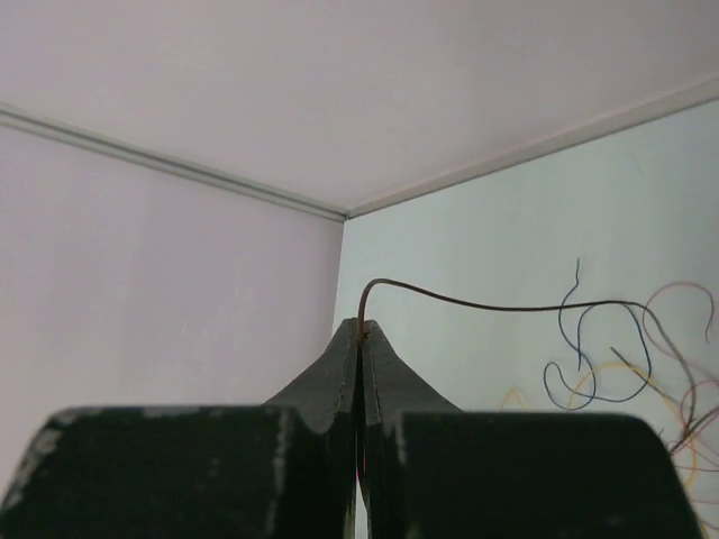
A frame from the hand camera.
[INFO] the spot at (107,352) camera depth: 0.82 m
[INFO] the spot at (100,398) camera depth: 0.81 m
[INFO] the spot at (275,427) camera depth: 0.03 m
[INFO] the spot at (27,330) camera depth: 0.76 m
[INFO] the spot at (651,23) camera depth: 0.43 m
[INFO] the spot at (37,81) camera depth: 0.64 m
